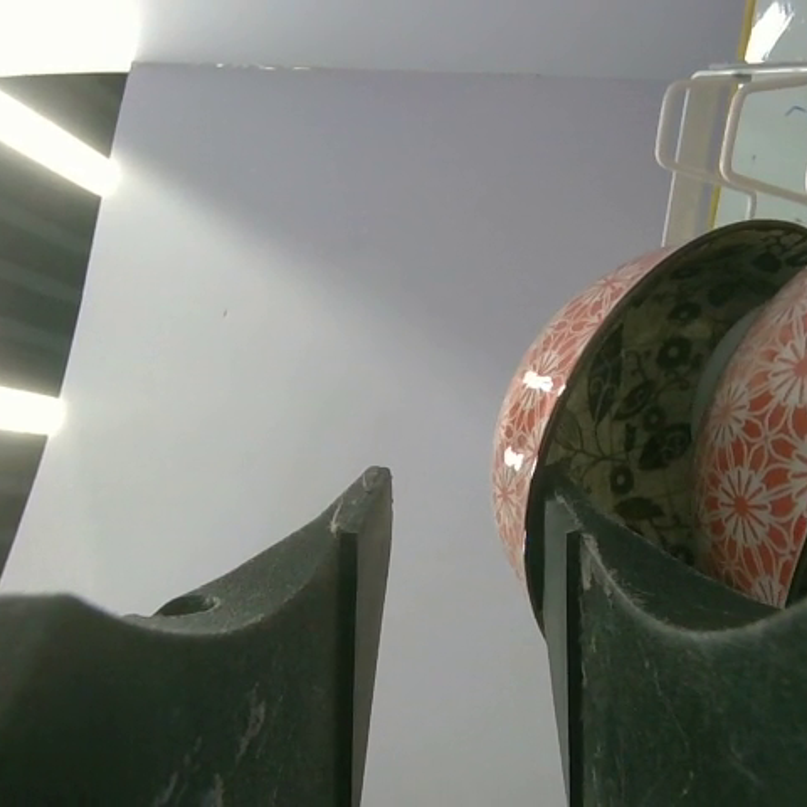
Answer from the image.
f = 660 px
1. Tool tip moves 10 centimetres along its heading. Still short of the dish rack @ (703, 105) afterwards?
Yes
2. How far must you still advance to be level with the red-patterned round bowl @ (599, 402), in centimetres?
2.5 centimetres
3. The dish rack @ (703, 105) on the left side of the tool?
No
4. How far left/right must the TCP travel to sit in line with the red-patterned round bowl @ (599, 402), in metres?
Right: 0.035 metres
